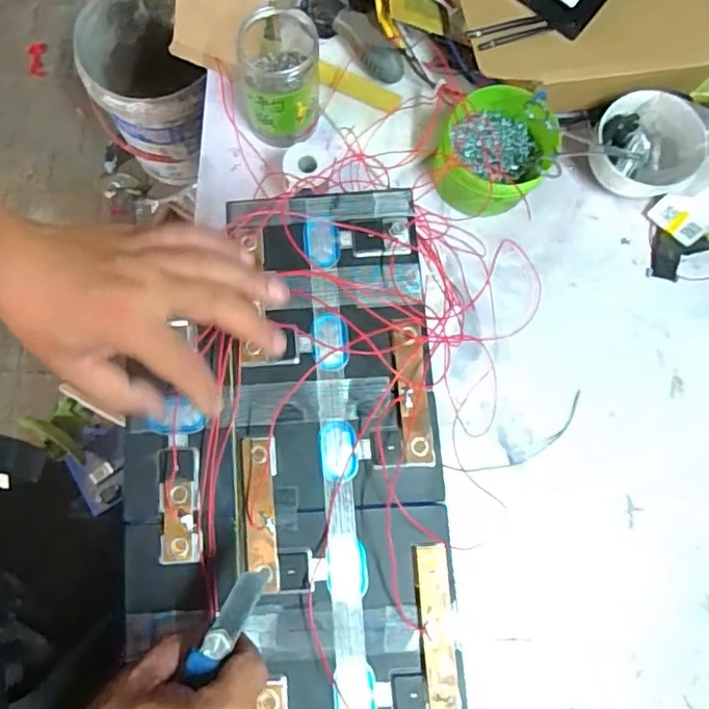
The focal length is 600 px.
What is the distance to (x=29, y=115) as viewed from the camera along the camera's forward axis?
57.56 inches

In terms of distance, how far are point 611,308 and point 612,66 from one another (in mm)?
259

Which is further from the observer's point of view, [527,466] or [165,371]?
[527,466]

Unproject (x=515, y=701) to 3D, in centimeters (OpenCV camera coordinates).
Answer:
(15.1, 33.3, 61.1)

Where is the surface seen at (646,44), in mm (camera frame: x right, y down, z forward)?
(311, -336, 680)

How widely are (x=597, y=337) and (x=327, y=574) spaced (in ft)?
1.403

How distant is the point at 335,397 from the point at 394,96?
1.486 ft

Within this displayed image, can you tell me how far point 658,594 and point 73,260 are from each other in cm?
63.6

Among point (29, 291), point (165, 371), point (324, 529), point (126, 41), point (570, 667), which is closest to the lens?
point (29, 291)

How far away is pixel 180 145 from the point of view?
124.7cm

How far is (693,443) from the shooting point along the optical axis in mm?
683

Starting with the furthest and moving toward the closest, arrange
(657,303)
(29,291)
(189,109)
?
(189,109), (657,303), (29,291)

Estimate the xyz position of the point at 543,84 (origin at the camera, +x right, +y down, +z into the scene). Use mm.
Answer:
(195, -284, 650)

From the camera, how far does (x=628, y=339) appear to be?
2.283 feet

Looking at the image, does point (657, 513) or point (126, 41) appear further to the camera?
point (126, 41)

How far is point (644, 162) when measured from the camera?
70.3 centimetres

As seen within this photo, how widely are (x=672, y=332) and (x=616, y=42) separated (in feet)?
1.048

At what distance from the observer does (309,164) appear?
2.191 ft

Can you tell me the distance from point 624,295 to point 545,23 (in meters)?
0.305

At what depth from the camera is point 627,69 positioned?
0.671 m

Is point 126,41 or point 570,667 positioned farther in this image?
point 126,41

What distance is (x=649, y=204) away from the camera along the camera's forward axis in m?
0.721

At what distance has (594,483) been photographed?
0.661m
